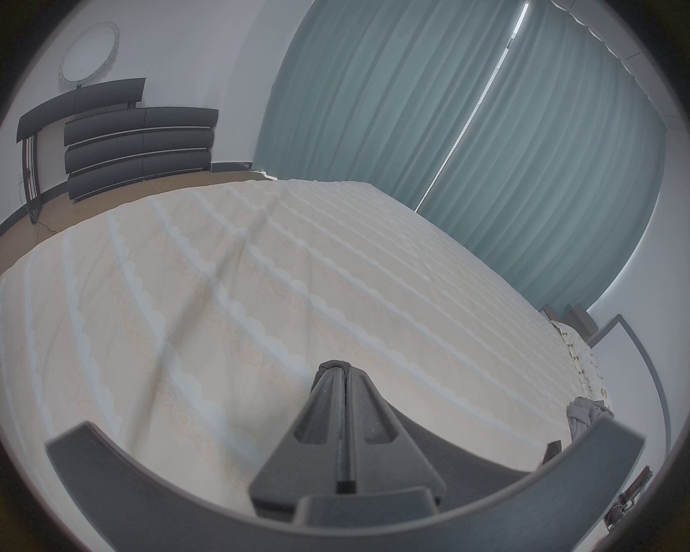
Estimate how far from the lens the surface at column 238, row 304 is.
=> 17 cm
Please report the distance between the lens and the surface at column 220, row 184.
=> 33 cm
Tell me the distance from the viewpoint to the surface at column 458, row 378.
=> 21 cm
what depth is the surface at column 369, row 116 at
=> 105 cm
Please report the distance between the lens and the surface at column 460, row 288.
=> 44 cm
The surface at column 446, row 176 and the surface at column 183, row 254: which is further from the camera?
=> The surface at column 446, row 176
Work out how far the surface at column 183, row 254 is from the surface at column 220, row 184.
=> 24 cm
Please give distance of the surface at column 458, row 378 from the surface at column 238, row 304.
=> 29 cm
